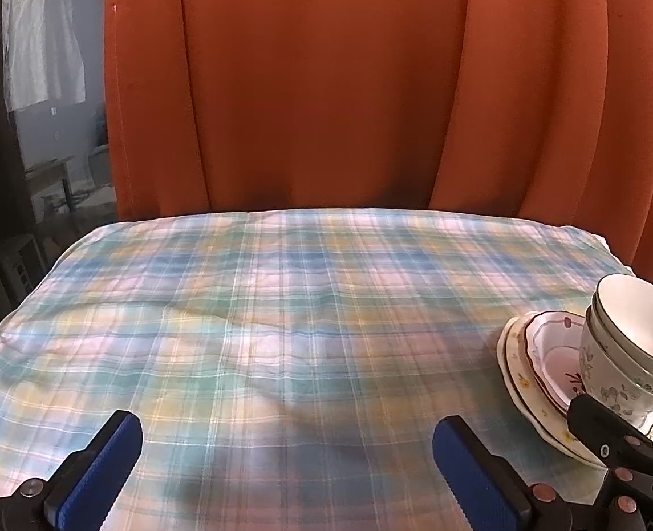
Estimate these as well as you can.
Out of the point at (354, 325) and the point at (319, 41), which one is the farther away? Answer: The point at (319, 41) is deeper.
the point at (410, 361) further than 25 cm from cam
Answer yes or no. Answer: Yes.
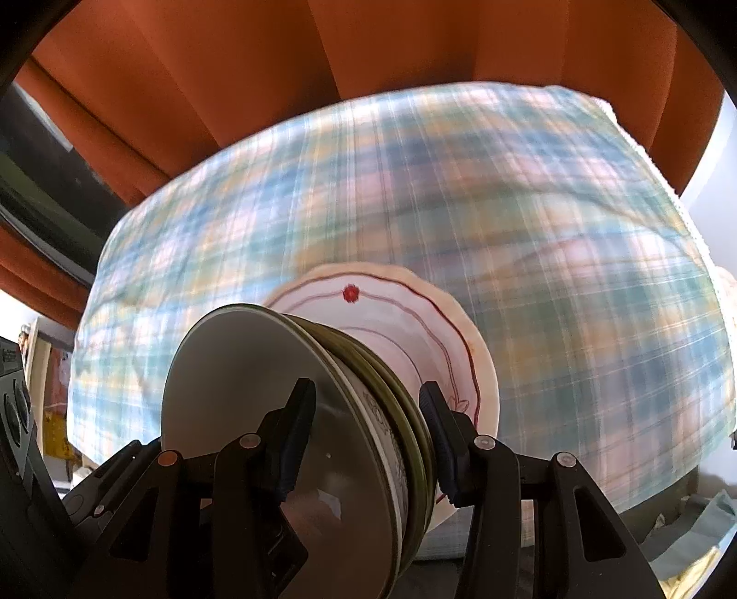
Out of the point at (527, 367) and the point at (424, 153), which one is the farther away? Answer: The point at (424, 153) is deeper.
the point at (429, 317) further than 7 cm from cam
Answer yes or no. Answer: Yes.
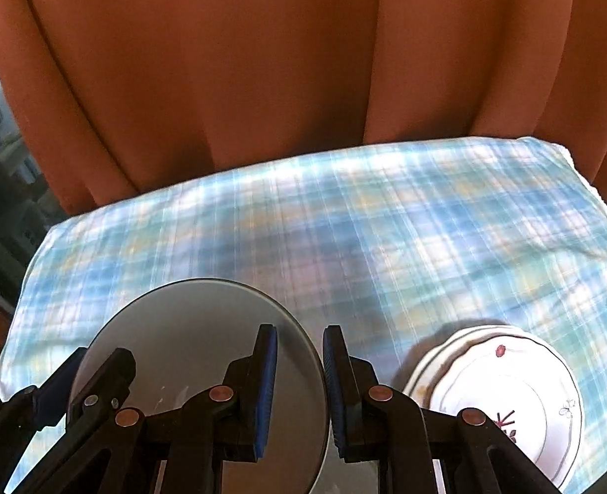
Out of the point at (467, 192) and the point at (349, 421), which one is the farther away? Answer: The point at (467, 192) is deeper.
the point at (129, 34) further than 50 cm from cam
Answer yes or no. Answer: No.
